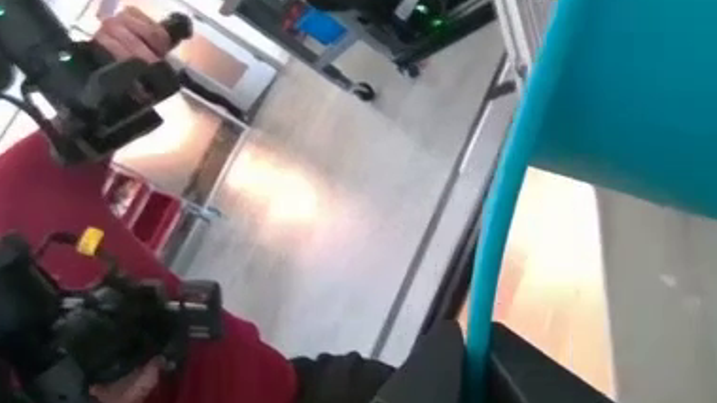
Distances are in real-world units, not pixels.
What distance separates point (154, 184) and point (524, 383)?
4.364 meters

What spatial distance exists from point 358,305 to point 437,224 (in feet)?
1.576

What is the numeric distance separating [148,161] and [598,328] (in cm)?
425.2

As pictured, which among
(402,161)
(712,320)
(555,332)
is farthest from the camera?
(402,161)

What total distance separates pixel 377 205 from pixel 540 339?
2.379m

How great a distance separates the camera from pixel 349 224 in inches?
110.81

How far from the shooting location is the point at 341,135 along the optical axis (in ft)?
11.388

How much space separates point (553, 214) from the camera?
31.7cm

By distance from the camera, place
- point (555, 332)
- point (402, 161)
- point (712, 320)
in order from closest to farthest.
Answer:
point (712, 320)
point (555, 332)
point (402, 161)

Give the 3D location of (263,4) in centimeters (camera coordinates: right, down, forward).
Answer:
(-48.0, -101.6, 333.8)

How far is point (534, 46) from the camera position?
15.59 inches

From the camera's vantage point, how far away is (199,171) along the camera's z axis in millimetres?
4357

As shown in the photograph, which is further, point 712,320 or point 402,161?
point 402,161

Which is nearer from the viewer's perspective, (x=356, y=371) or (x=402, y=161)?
(x=356, y=371)

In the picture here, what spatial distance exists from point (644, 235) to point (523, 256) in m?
0.117

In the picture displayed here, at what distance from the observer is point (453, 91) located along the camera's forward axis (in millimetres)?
2582

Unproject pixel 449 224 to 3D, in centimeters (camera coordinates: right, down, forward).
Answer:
(31.1, 7.9, 206.4)

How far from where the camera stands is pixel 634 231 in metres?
0.205

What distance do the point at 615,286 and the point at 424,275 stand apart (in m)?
1.879

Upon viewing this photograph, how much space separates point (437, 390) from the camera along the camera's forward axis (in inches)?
2.93

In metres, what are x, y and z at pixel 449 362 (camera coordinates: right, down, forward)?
(0.013, 0.023, 0.084)

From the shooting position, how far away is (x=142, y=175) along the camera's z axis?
4.197 metres

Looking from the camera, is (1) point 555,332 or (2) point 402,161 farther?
(2) point 402,161
